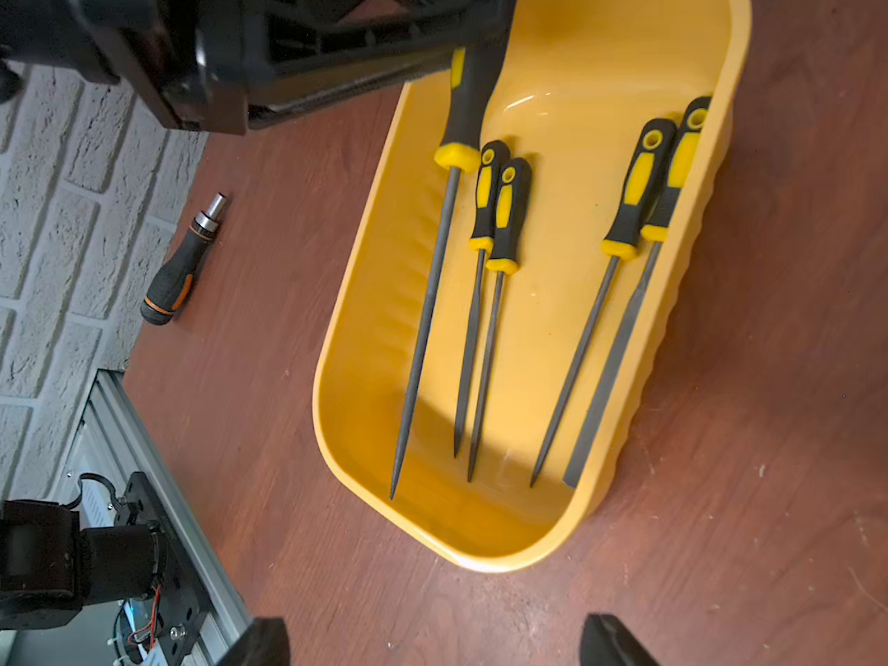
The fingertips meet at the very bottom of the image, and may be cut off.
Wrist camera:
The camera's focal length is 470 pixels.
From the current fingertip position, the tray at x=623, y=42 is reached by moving 87 mm to the right, 123 mm up and 205 mm forward.
